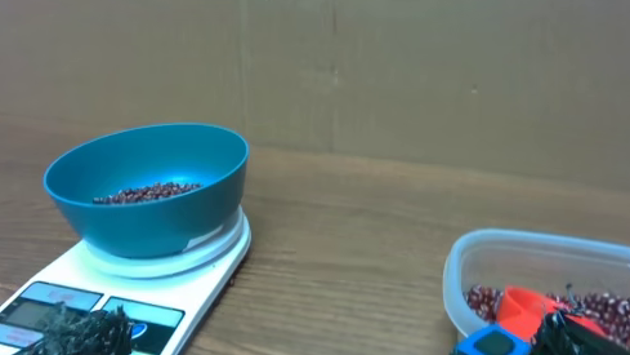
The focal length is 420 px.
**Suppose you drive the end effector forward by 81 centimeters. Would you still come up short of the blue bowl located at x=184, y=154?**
no

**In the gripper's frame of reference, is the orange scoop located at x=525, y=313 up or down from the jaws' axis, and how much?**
down by 11.4 centimeters

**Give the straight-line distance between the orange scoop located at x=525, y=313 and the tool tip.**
21.3 centimeters

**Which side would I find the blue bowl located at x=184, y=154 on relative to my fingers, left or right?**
left

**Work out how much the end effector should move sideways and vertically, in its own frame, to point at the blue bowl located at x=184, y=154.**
left by 16.2 centimeters and down by 8.8 centimeters

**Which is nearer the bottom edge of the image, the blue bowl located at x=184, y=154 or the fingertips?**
the fingertips

